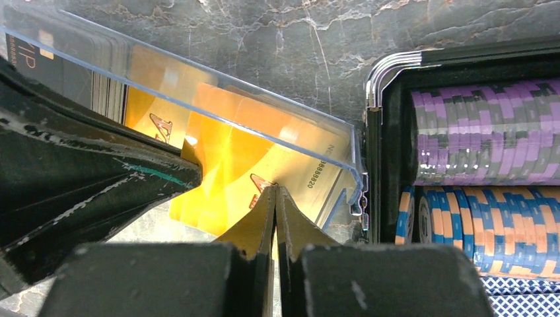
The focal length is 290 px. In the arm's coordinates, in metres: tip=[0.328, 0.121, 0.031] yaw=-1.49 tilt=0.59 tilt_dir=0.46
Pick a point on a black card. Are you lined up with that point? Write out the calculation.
Black card: pixel (34, 55)
Where the gripper would land: (286, 174)
Error right in the image ~ -0.132 m
Error up in the image ~ 0.069 m
Image right, in the arm's axes = (cos(yaw), sin(yaw)) = (cos(-1.49), sin(-1.49)) = (0.081, -0.997)
Image up, in the arm's axes = (-sin(yaw), cos(yaw)) = (0.997, 0.081)
Move = error right * image right + error up * image up = -0.132 * (0.081, -0.997) + 0.069 * (0.997, 0.081) = (0.058, 0.137) m
Target = tip + move = (0.328, 0.121) + (0.058, 0.137) = (0.386, 0.258) m
Distance to move = sqrt(0.058**2 + 0.137**2) = 0.149 m
Lined up (within 0.02 m)? 0.149 >= 0.02, so no
